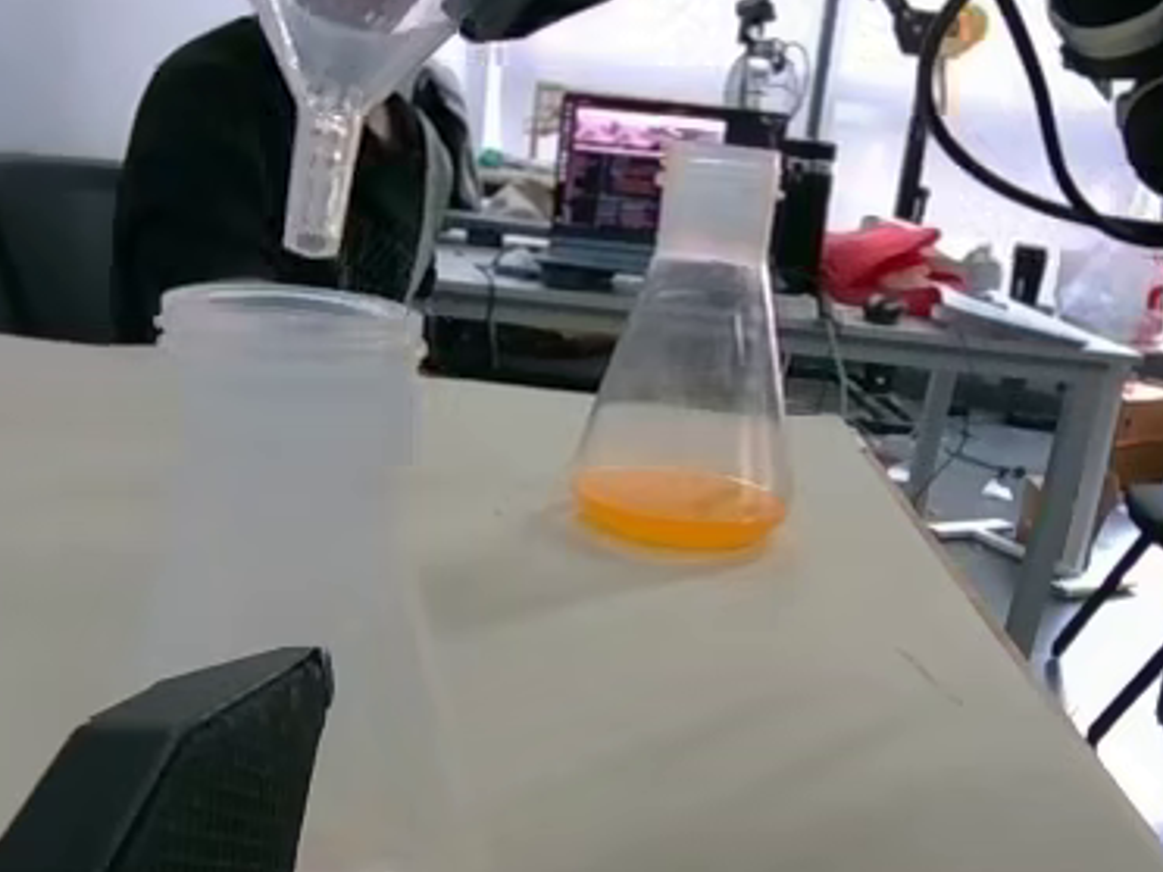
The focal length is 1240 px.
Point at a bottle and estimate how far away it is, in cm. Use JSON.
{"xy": [683, 467], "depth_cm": 50.4}
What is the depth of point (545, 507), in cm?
57.4
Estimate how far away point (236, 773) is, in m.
0.081
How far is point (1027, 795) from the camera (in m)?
0.366
